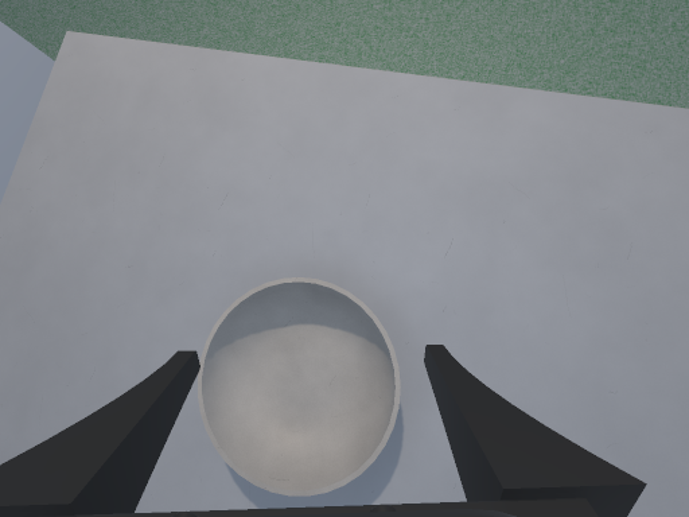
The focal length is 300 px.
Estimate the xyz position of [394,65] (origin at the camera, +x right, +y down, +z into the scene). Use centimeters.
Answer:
(15.6, -59.8, 94.1)

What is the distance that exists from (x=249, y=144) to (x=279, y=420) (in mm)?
213

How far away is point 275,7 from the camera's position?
102.7 centimetres

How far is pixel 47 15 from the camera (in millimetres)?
1149

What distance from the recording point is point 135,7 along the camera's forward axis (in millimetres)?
1102

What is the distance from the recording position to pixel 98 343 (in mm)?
243

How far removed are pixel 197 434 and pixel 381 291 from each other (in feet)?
0.560

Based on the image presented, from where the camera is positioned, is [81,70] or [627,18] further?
[627,18]

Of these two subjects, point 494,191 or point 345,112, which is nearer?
point 494,191

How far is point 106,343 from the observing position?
0.793ft

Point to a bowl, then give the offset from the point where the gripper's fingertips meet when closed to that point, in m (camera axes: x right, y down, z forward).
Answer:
[299, 387], offset (-0.020, 0.055, 0.103)

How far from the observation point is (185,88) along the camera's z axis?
10.53 inches

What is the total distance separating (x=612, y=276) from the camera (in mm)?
204

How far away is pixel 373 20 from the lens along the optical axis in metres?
0.973

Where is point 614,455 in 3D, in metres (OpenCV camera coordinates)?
(0.168, 0.122, 0.189)

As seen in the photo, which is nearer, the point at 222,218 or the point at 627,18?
the point at 222,218

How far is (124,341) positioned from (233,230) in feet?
0.401

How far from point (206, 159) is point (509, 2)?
3.761ft
